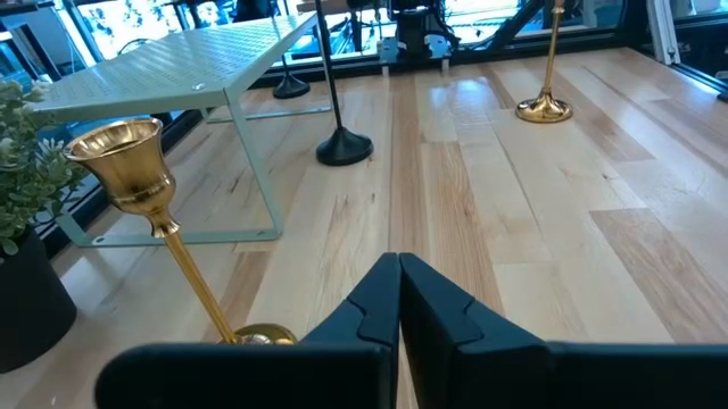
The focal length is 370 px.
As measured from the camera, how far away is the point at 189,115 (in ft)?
2.08

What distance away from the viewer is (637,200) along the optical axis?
0.32 metres

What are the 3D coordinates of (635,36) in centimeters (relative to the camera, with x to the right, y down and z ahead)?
(47.5, -30.3, 64.2)

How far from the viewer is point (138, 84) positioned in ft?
0.99

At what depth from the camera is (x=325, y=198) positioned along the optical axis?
38.8 cm

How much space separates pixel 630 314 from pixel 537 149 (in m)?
0.22

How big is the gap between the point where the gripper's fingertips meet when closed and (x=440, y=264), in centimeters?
19.0

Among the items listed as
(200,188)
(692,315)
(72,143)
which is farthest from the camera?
(200,188)

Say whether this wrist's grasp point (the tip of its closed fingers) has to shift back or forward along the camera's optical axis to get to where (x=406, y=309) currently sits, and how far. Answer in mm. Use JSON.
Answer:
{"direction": "back", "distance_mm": 22}

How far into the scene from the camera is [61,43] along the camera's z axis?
348.2cm

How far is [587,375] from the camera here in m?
0.04

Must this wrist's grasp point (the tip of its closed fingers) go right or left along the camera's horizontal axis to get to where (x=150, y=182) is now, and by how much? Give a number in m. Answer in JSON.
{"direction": "left", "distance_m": 0.094}

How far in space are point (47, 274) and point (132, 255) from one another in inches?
3.34

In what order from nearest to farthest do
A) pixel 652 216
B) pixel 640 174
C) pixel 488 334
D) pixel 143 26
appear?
pixel 488 334, pixel 652 216, pixel 640 174, pixel 143 26

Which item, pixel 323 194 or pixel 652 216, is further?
pixel 323 194

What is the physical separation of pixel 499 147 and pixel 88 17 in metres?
4.63

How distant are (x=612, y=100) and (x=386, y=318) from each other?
1.810 ft

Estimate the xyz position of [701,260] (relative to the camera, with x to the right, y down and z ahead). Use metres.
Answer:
(0.238, 0.037, 0.259)

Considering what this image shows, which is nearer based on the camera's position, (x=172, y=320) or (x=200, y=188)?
(x=172, y=320)

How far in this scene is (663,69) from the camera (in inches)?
21.55

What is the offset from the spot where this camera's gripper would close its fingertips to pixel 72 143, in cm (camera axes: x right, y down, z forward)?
(-12.2, -4.4, 2.9)

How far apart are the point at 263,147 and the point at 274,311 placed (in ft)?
0.99

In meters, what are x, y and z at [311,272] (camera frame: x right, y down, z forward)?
(-0.046, 0.053, 0.304)

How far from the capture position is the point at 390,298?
7.6 centimetres

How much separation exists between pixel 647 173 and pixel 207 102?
39.3cm

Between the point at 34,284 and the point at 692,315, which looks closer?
the point at 692,315

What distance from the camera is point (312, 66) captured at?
758mm
